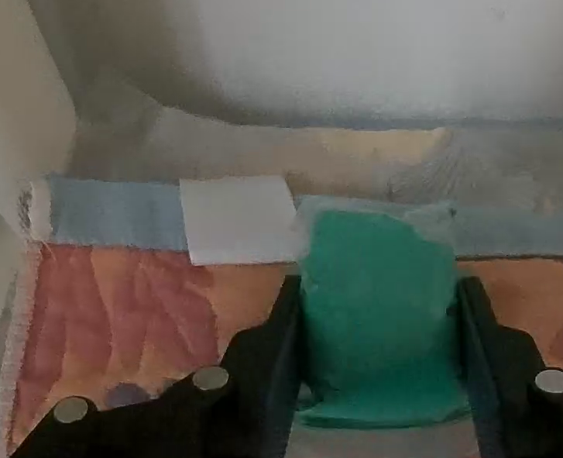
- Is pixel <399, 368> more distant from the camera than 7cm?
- yes
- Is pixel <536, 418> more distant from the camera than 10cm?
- no
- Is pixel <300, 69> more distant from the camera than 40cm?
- no
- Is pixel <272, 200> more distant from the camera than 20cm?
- no
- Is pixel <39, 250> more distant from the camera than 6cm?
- yes
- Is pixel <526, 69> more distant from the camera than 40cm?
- no
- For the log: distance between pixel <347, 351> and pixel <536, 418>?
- 4.3cm
